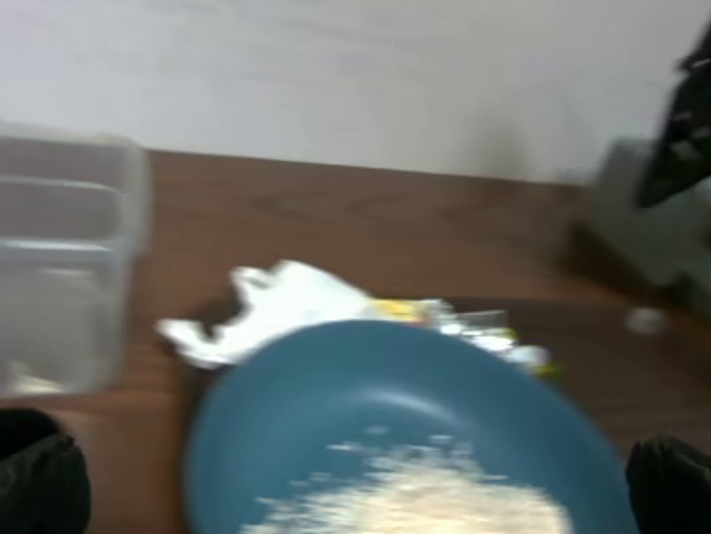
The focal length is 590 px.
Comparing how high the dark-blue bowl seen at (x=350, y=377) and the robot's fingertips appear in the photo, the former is higher.
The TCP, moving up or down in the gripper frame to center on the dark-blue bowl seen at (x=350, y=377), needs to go 13 centimetres down.
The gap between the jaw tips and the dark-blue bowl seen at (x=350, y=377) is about 24 centimetres.
